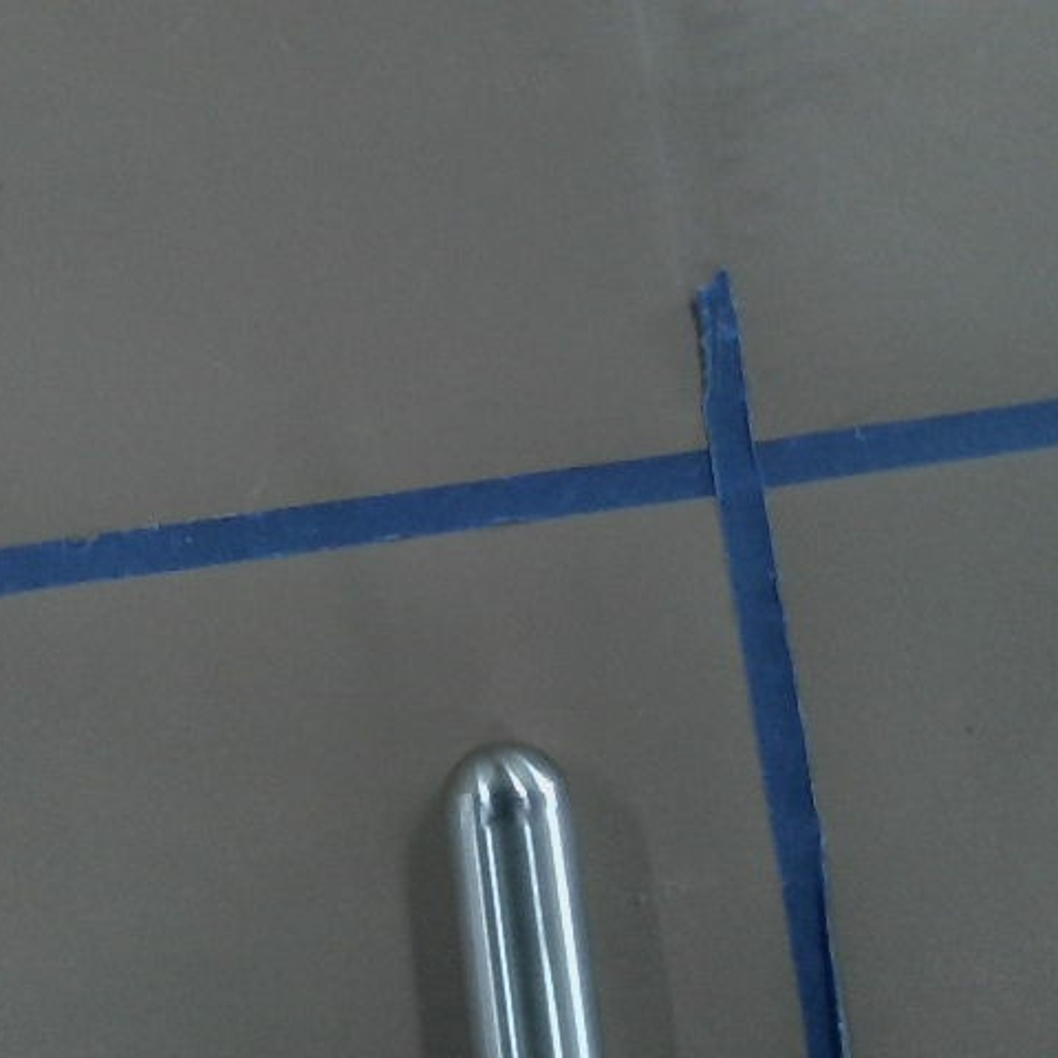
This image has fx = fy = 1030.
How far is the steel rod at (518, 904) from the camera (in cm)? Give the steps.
True span ≈ 2.4 cm
Opposite edges: (460, 911), (580, 897)
Span in the image = √((580 - 460)² + (911 - 897)²) = 121 px
Distance from the camera = focal length × true span / span in the image = 1030 × 2.4 / 121 = 20.4 cm
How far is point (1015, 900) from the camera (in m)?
0.203
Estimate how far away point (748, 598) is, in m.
0.208
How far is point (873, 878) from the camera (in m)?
0.203
